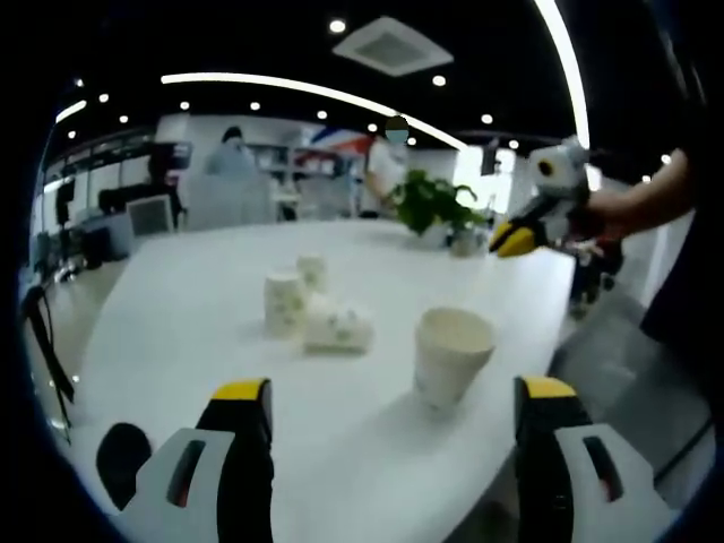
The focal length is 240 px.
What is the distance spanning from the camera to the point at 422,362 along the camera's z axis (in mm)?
193

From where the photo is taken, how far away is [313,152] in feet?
15.284

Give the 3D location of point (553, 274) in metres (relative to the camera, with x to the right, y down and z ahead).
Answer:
(0.726, -0.017, 0.871)

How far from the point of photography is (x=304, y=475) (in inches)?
5.37

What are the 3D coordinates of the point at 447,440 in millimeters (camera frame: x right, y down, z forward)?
(58, 156, 188)

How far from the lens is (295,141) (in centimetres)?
433.5

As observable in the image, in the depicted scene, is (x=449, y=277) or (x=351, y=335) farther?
(x=449, y=277)

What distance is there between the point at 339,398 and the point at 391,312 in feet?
0.693

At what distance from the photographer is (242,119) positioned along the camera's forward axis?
338.8cm

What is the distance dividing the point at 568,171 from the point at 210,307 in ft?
1.858

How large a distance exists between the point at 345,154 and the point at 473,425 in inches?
233.04

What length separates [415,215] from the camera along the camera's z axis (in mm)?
857

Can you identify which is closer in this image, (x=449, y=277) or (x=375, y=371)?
(x=375, y=371)

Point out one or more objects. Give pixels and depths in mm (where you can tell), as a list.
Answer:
- white table [170,318]
- toppled cup [339,329]: 279 mm
- upright paper cup [450,356]: 173 mm
- potted plant [434,201]: 818 mm

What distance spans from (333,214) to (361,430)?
2709 millimetres

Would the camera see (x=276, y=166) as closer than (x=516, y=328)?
No

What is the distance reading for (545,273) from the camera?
860 mm

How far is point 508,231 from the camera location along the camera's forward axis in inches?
10.30
